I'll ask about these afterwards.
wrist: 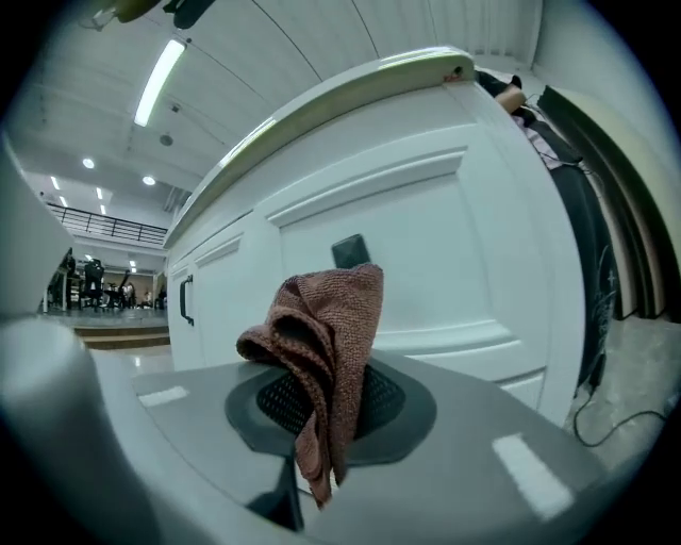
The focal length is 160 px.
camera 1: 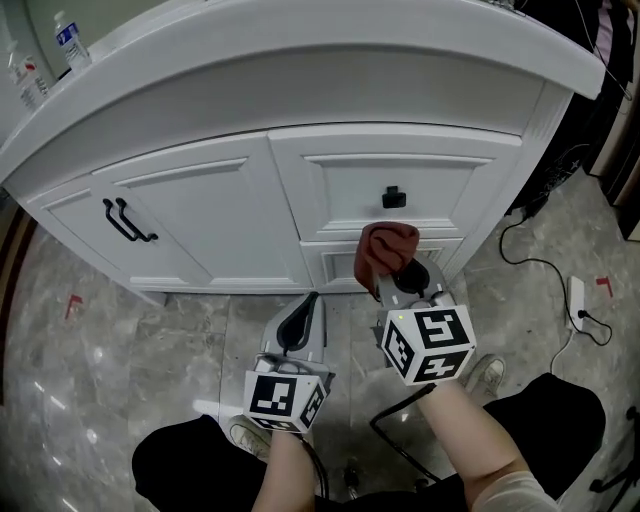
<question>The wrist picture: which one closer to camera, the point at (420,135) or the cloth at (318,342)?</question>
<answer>the cloth at (318,342)</answer>
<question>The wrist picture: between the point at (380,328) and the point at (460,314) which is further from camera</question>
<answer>the point at (380,328)</answer>
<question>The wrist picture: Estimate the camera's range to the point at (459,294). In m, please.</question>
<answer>roughly 0.104 m</answer>
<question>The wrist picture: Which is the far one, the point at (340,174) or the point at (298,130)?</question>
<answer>the point at (298,130)</answer>
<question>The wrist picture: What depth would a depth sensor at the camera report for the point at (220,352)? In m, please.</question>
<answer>roughly 0.241 m</answer>
